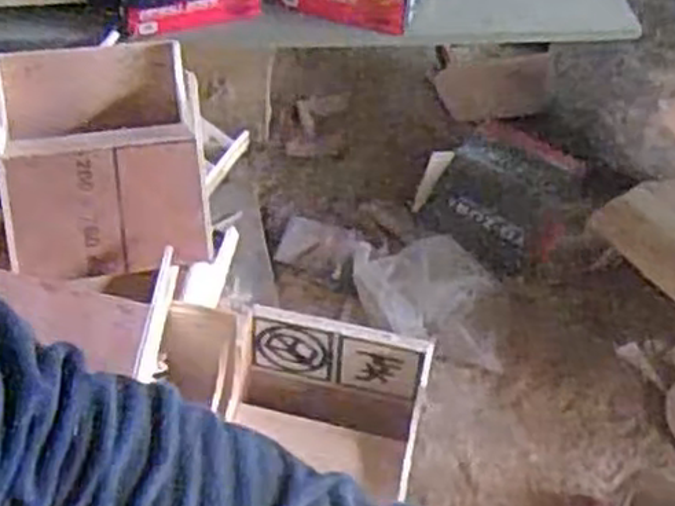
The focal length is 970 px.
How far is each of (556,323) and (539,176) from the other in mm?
145

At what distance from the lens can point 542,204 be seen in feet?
3.123

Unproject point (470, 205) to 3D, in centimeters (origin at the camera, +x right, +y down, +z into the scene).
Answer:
(13.1, -4.7, 95.7)

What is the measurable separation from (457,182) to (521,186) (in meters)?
0.063

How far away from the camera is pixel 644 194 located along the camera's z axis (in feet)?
3.071

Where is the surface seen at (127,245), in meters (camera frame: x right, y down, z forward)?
(-0.141, -0.005, 0.644)

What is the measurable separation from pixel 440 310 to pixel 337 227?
5.54 inches

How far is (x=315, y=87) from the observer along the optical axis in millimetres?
1073

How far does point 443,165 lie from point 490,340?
172mm

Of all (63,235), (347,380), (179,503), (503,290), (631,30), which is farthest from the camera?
(503,290)

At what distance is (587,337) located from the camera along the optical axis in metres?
0.921

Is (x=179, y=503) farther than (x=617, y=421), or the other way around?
(x=617, y=421)

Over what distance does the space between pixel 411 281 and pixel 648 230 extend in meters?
0.235

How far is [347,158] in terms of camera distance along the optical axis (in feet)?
3.527

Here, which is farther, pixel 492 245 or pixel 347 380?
pixel 492 245

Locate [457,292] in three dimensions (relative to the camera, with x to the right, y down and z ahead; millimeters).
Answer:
(111, 36, 909)

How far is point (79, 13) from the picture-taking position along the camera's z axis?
777 mm

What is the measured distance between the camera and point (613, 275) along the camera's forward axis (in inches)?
37.34

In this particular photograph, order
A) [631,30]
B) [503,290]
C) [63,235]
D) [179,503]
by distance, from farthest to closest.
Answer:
1. [503,290]
2. [631,30]
3. [63,235]
4. [179,503]

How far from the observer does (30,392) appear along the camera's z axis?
0.353 meters

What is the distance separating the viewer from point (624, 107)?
98.1 centimetres

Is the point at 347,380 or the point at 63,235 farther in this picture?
the point at 347,380

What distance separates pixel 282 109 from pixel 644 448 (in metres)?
0.515
